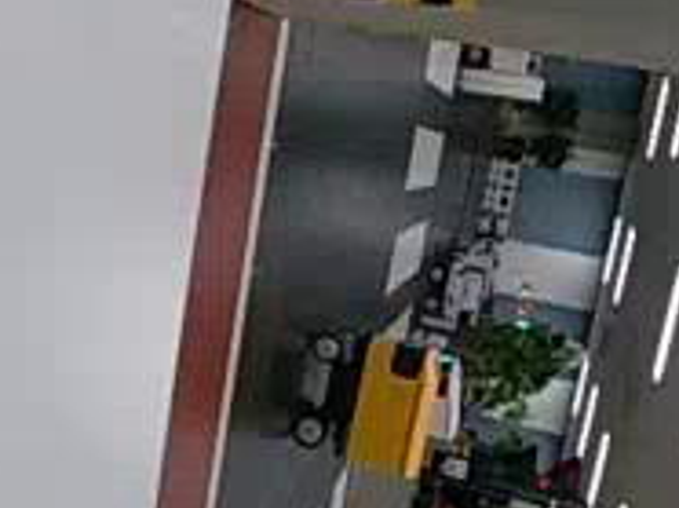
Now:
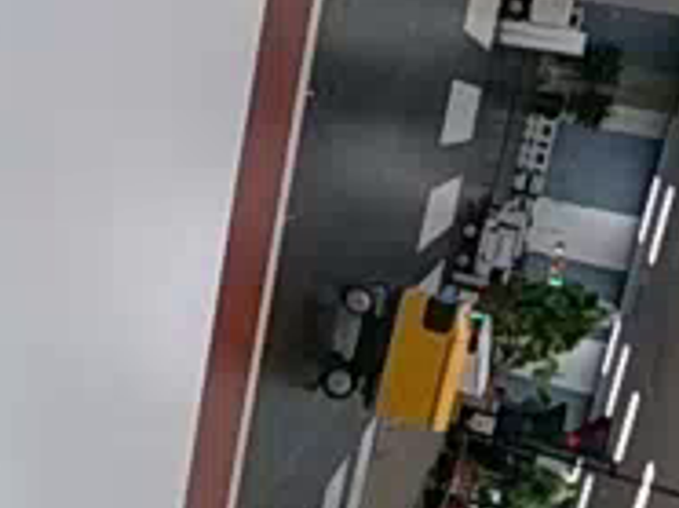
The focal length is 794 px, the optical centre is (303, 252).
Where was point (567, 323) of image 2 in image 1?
[535, 364]
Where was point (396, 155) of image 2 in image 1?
[362, 200]
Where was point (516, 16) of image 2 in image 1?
[476, 64]
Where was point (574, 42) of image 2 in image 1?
[533, 88]
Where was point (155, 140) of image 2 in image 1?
[108, 216]
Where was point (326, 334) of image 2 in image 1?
[296, 382]
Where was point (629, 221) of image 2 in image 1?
[593, 261]
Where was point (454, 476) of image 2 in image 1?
out of view
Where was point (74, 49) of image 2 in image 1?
[27, 137]
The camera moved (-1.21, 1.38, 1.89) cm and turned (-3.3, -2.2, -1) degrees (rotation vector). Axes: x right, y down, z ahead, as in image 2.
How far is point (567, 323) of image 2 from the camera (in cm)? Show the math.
In image 1: (535, 364)
Lens distortion: small
Corrected for the turn = (535, 364) rotated by (3.3, 2.2, 1) degrees = (565, 323)
Shift in x = 565 - 567 = -2 px, too small to triangulate
Estimated depth ~ 918.8 cm
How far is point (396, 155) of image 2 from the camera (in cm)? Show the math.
In image 1: (362, 200)
Lens distortion: small
Corrected for the turn = (362, 200) rotated by (3.3, 2.2, 1) degrees = (394, 155)
Shift in x = 394 - 396 = -2 px, too small to triangulate
Estimated depth ~ 530.1 cm
